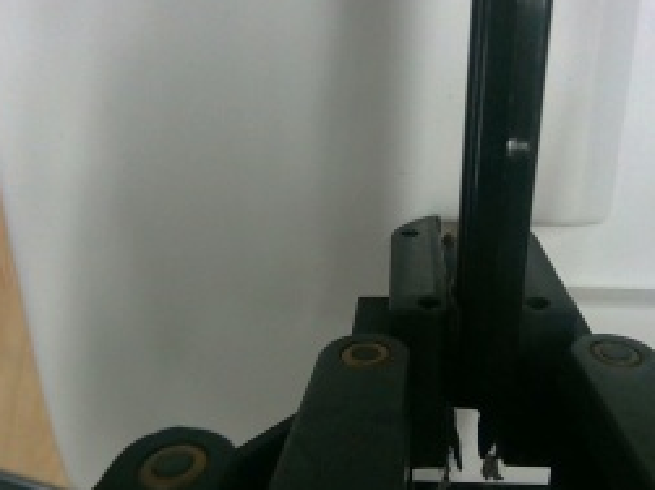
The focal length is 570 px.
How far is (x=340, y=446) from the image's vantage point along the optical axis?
0.059 m

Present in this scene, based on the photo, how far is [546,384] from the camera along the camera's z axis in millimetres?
78

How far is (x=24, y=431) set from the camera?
1.283ft

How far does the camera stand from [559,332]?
7.9 centimetres

